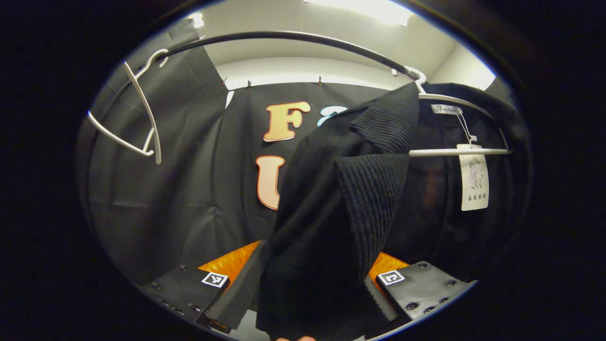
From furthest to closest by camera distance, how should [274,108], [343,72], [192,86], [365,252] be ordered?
[343,72], [274,108], [192,86], [365,252]

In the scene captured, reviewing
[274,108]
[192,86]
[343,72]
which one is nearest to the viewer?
[192,86]

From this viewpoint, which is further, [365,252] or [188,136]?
[188,136]

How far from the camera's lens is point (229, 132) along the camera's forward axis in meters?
0.83

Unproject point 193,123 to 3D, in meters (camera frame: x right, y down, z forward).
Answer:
(-0.584, -0.298, 0.618)

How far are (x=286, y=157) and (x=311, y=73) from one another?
1279mm

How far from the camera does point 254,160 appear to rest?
2.550 ft

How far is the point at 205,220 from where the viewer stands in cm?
64.5

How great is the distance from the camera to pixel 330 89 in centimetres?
81.8

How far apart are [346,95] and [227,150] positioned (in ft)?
2.67

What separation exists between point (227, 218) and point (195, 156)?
16.66 inches

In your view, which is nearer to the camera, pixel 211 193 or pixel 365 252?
pixel 365 252

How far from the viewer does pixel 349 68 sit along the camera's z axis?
51.75 inches

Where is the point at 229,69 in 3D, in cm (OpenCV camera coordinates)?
(-92.5, -148.7, 131.5)

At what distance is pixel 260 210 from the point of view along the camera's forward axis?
0.72 metres

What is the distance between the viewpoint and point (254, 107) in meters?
0.84

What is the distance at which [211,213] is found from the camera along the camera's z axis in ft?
2.27

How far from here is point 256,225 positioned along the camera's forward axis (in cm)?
70.5

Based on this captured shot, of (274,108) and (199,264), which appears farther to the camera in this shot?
(274,108)

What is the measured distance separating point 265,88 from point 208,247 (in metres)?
1.15

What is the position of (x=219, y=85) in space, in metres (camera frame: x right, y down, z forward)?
(-0.569, -0.688, 0.762)

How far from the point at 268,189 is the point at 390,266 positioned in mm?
681

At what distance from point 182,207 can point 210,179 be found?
0.837ft
